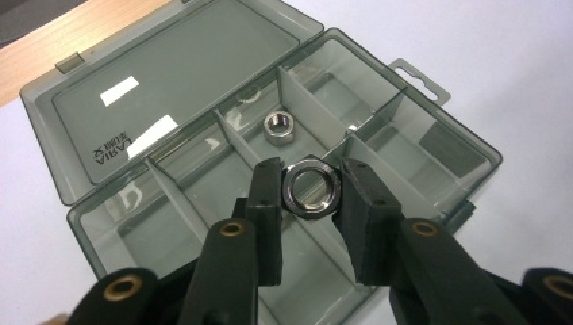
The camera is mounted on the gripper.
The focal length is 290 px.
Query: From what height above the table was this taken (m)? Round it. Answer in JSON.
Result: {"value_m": 0.19}
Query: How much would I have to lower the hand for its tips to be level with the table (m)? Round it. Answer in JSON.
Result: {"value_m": 0.08}
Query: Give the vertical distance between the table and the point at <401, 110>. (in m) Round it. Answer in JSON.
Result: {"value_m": 0.02}
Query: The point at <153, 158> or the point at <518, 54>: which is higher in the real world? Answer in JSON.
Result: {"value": "point at <153, 158>"}
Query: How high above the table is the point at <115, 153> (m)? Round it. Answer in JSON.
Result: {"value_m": 0.02}
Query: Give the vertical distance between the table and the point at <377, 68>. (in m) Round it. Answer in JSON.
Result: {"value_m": 0.04}
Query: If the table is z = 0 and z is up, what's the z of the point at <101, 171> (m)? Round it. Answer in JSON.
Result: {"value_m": 0.02}
